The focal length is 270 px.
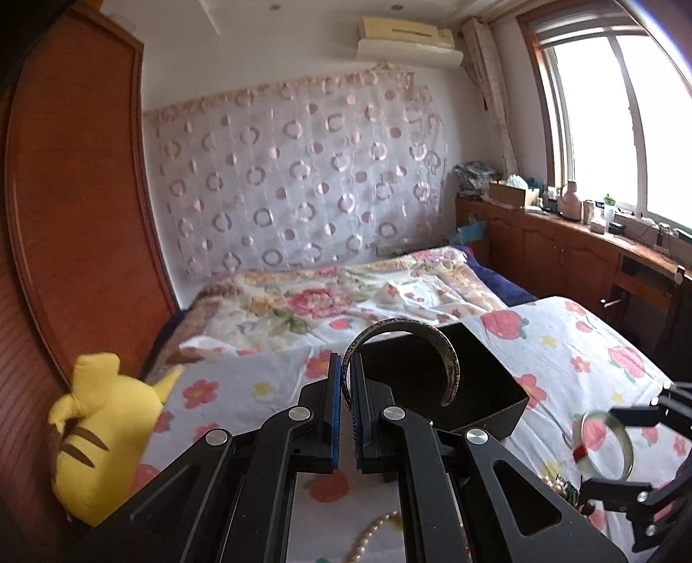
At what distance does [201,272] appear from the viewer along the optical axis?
1.934 meters

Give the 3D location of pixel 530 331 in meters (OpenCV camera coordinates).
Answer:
(0.272, 0.054, 0.321)

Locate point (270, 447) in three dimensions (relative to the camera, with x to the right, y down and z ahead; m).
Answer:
(-0.021, 0.042, 0.063)

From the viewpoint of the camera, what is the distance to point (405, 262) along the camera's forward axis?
1333mm

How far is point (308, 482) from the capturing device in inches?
7.22

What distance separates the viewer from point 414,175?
190.0 centimetres

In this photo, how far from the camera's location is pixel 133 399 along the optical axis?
0.397 meters

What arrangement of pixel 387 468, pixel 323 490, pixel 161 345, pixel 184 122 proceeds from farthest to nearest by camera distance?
pixel 184 122
pixel 161 345
pixel 323 490
pixel 387 468

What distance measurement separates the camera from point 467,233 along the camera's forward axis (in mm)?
1712

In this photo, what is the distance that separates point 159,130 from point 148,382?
1927mm

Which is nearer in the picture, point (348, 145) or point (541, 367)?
point (541, 367)

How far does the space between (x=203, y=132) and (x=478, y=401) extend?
2181 mm

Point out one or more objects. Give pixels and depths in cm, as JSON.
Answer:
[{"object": "silver cuff", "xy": [402, 346], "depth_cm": 26.5}]

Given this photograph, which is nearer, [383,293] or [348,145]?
[383,293]

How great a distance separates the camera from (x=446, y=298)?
966mm

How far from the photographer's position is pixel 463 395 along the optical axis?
0.770 feet

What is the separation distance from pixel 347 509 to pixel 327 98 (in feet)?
7.058

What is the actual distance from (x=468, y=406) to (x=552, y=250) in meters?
1.471
